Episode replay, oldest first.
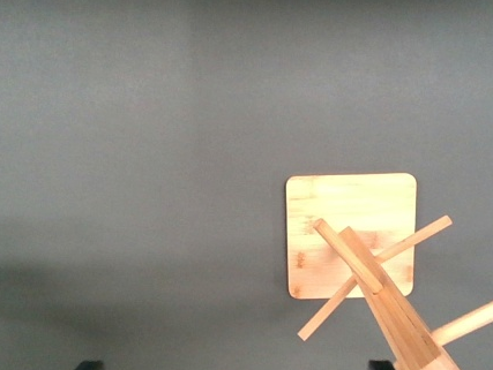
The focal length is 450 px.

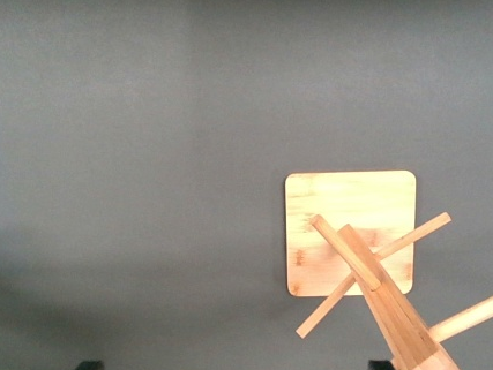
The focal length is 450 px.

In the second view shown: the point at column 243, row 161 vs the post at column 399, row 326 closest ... post at column 399, row 326
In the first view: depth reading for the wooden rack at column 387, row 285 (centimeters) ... 34.8
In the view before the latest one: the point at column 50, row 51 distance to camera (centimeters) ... 56.6
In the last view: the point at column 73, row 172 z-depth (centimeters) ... 58.2
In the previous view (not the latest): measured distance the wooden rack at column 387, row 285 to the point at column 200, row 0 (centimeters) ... 39.7
